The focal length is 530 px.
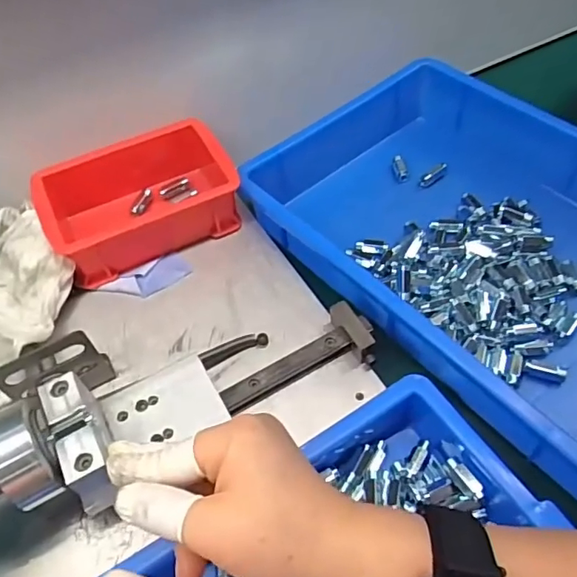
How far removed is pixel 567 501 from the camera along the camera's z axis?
0.342 m

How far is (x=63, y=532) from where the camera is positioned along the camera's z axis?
1.058ft

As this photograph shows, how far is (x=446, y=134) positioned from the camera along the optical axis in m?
0.532

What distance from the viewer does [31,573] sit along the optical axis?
12.24 inches

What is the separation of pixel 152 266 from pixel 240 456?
23.6 centimetres

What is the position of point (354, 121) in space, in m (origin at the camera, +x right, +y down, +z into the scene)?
(0.063, -0.158, 0.506)

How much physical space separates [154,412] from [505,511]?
0.214 metres

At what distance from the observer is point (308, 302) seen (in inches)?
16.17

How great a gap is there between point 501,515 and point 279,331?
185mm

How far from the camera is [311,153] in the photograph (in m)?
0.494

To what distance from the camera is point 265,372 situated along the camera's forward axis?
362 mm

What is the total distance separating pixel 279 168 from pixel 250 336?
170 mm

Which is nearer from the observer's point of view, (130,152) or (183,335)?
(183,335)

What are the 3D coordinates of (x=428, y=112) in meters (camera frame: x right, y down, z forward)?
(0.140, -0.177, 0.535)

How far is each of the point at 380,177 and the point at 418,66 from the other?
4.45 inches

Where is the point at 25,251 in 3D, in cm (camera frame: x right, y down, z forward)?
(-19.5, -2.8, 39.6)

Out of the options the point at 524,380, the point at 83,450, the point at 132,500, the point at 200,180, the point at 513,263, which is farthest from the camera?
the point at 200,180

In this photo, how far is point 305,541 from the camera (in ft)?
0.730

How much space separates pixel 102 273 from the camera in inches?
16.67

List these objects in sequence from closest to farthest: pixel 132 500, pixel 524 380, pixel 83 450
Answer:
pixel 132 500, pixel 83 450, pixel 524 380

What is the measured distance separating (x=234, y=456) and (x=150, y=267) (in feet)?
0.766

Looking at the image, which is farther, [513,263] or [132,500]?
[513,263]

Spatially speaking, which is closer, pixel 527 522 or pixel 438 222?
pixel 527 522
